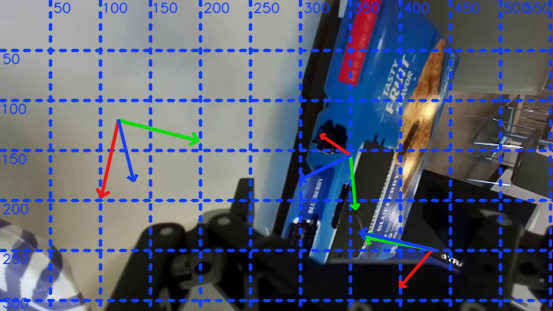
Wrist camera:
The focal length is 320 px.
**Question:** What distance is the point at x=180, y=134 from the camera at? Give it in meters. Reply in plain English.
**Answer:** The point at x=180, y=134 sits about 0.163 metres away.

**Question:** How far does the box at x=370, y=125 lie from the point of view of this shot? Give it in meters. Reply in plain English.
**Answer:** Close to 0.202 metres.

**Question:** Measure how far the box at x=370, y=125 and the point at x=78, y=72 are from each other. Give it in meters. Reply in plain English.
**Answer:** The distance is about 0.158 metres.

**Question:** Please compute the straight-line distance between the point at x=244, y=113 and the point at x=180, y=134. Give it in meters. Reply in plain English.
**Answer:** The distance is about 0.041 metres.

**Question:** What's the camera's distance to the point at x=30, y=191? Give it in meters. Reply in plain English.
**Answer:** The point at x=30, y=191 sits about 0.126 metres away.

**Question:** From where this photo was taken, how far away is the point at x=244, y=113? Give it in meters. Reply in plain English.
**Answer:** Looks like 0.187 metres.

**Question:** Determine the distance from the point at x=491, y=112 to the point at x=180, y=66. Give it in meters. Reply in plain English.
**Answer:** Roughly 3.526 metres in a straight line.

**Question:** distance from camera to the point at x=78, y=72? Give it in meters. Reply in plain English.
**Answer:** About 0.125 metres from the camera.

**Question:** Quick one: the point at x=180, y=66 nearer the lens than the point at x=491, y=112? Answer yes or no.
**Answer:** Yes.

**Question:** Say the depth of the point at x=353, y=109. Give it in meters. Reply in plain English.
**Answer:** Maybe 0.186 metres.

